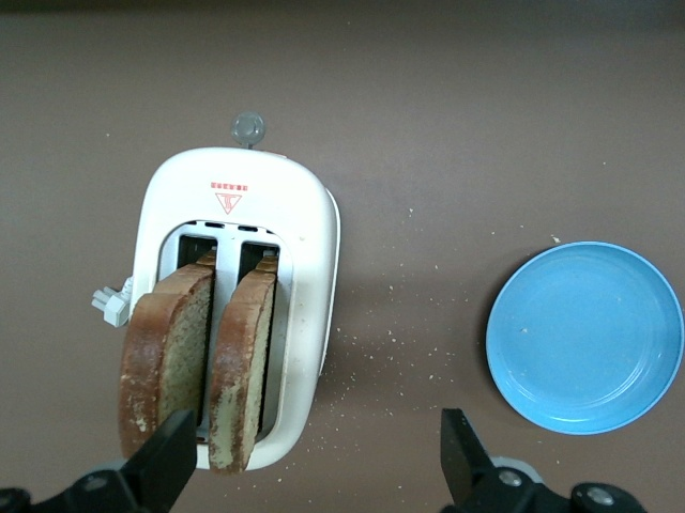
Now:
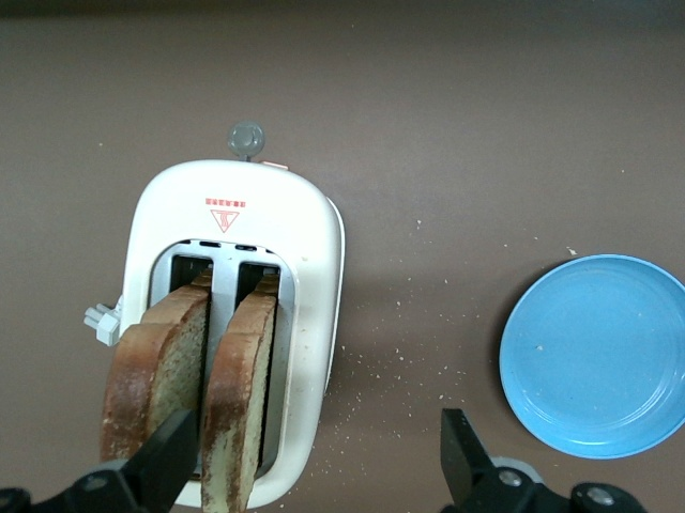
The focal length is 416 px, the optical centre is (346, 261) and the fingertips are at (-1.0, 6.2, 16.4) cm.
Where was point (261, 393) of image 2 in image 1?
[261, 362]
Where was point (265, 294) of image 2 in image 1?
[265, 272]
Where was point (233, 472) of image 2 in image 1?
[237, 424]
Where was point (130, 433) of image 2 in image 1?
[145, 388]
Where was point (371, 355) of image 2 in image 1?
[365, 337]
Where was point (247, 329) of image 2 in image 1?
[250, 299]
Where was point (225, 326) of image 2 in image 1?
[228, 298]
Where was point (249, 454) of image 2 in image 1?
[251, 414]
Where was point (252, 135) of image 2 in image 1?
[253, 124]
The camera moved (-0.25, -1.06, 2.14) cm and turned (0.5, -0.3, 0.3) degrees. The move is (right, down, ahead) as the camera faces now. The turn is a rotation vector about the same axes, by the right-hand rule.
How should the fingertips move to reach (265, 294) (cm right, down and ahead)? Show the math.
In image 1: (265, 272)
Lens distortion: small
With the camera's turn undone = (265, 272) rotated by (-0.5, 0.3, -0.3) degrees = (267, 276)
Shift in y = 276 - 294 = -18 px
Pixels from centre = 276 - 261 = 15 px
Depth = (focal length × move down - pixels from centre × move ahead) / shift = (416 × (-1.06) - 15 × 2.14) / (-18) = (-440.96 - 32.1) / (-18) = -473.06 / (-18) = 26.3 cm
Right of the camera = (x - centre x) × depth / focal length = (265 - 346) × 26.3 / 416 = -5.1 cm
Down from the camera = (y - centre y) × depth / focal length = (294 - 261) × 26.3 / 416 = 2.1 cm
From the fingertips = (right, down, depth) - fingertips = (-5.1, 2.1, 26.3) - (-1.0, 6.2, 16.4) = (-4.1, -4.1, 9.9) cm
Would the fingertips close on that exact spot? no
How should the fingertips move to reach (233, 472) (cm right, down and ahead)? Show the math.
In image 1: (237, 424)
Lens distortion: small
With the camera's turn undone = (237, 424) rotated by (-0.5, 0.3, -0.3) degrees = (240, 429)
Shift in y = 429 - 472 = -43 px
Pixels from centre = 429 - 261 = 168 px
Depth = (focal length × move down - pixels from centre × move ahead) / shift = (416 × (-1.06) - 168 × 2.14) / (-43) = (-440.96 - 359.52) / (-43) = -800.48 / (-43) = 18.6 cm
Right of the camera ≈ -5.1 cm
Down from the camera ≈ 9.6 cm
From the fingertips = (right, down, depth) - fingertips = (-5.1, 9.6, 18.6) - (-1.0, 6.2, 16.4) = (-4.1, 3.4, 2.2) cm
Would the fingertips close on that exact spot? no
